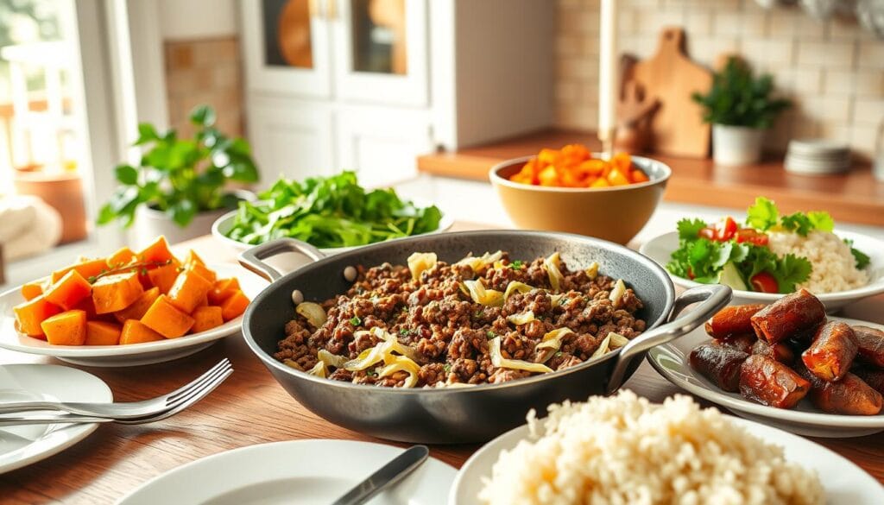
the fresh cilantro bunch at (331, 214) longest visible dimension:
0.20 m
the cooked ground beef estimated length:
0.28 m
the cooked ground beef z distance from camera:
1.07 m
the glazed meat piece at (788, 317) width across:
0.03 m
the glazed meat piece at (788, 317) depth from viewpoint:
1.05 m
